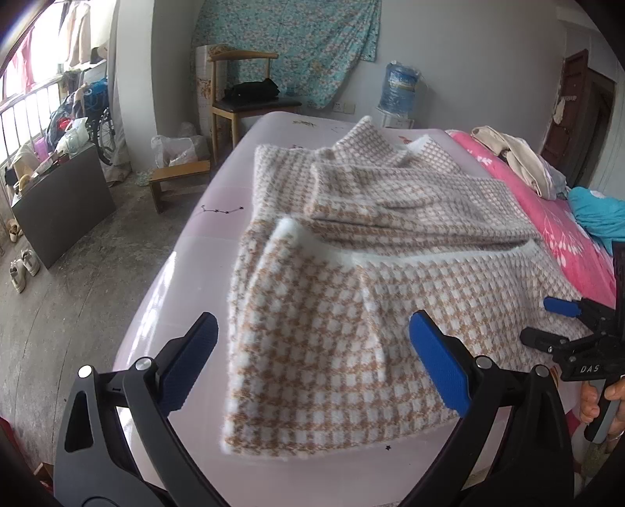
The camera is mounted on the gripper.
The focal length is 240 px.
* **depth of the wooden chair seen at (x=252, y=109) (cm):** 97.1
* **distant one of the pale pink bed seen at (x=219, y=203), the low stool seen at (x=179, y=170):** low stool
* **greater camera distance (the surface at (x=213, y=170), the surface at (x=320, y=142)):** surface at (x=213, y=170)
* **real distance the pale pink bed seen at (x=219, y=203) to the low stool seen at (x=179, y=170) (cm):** 84.8
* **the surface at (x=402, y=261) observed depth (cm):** 20.0
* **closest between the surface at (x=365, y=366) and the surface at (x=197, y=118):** surface at (x=365, y=366)
